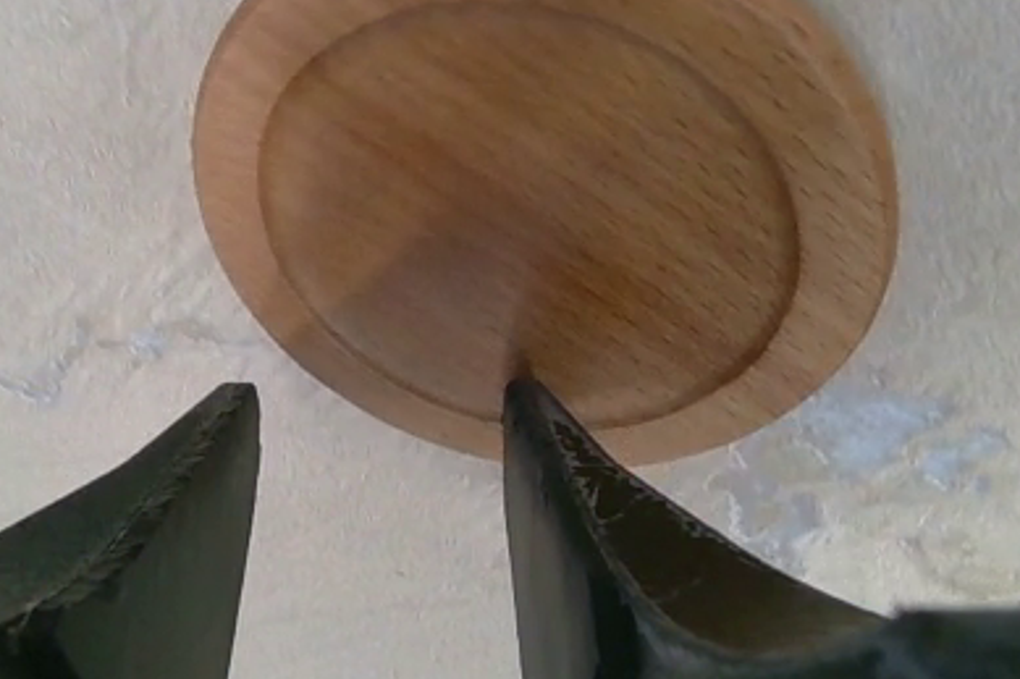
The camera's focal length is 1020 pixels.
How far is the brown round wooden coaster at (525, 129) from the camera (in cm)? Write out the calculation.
True span ≈ 8.8 cm
Edges: (194, 153), (893, 190)
Apparent span = √((893 − 194)² + (190 − 153)²) = 700 px
Distance from the camera = focal length × true span / apparent span = 1020 × 8.8 / 700 = 12.8 cm
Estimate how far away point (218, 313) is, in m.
0.17
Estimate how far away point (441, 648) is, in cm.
21.6
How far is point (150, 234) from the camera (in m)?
0.16
